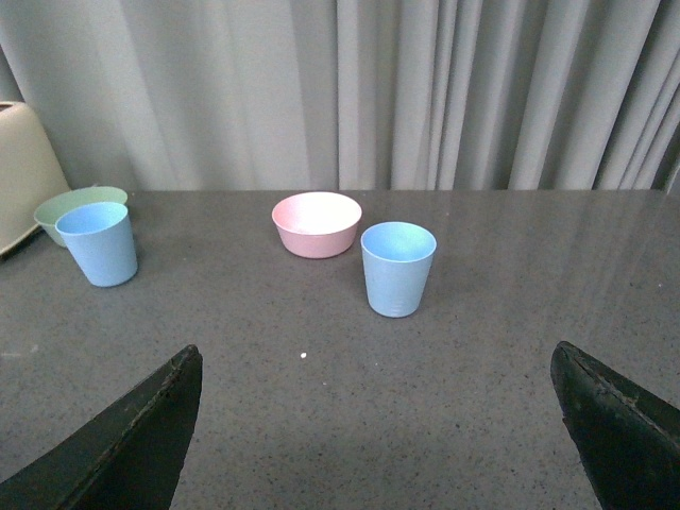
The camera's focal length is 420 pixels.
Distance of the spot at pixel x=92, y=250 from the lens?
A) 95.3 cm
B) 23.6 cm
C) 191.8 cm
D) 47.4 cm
D) 47.4 cm
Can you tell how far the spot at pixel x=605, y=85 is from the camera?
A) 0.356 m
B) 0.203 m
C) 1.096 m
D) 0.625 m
D) 0.625 m
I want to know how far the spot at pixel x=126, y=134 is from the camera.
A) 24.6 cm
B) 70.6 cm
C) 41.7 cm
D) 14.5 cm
B) 70.6 cm
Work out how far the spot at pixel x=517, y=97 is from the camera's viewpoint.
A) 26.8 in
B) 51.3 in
A) 26.8 in
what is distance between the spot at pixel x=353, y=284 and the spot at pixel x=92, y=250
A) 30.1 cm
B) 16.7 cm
A) 30.1 cm
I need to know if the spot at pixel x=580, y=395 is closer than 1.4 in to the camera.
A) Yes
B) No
B) No
